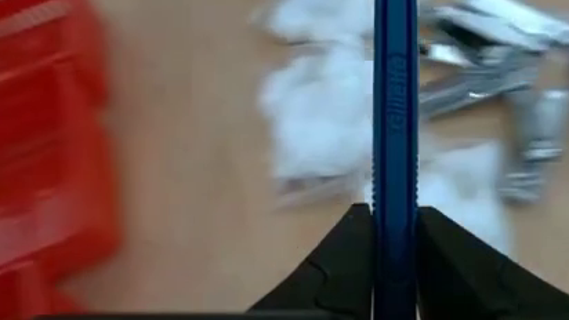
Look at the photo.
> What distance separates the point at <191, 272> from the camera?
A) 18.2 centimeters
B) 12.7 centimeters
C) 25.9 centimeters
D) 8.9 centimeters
C
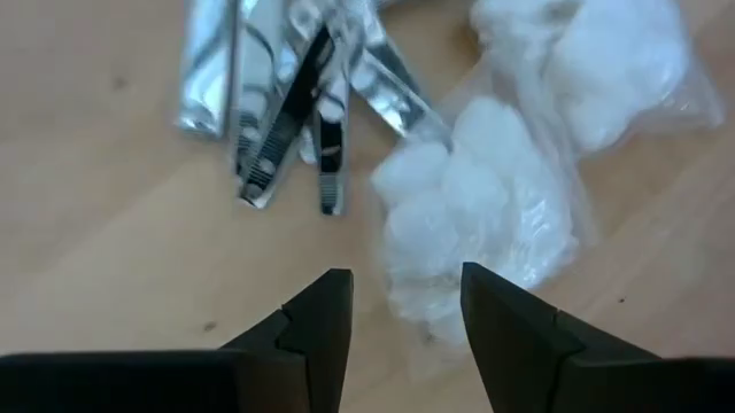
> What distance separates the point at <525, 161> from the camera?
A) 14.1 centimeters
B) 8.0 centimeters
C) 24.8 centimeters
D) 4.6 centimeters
A
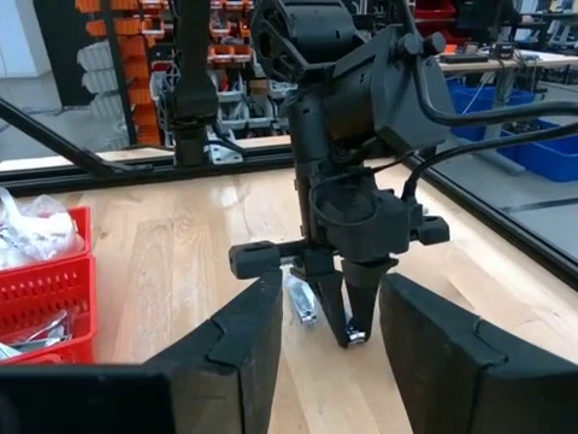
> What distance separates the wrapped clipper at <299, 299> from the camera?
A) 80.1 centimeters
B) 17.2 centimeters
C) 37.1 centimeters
C
